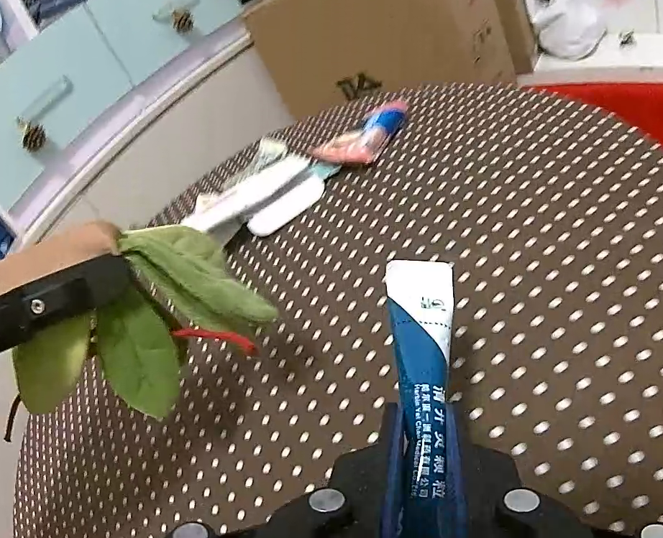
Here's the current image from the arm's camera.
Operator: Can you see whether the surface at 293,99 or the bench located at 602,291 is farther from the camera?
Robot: The surface at 293,99.
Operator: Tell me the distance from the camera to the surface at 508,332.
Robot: About 189 mm.
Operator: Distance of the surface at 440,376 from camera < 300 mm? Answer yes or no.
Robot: Yes.
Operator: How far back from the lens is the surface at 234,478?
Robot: About 205 mm.
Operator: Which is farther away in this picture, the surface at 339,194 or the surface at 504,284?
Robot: The surface at 339,194.
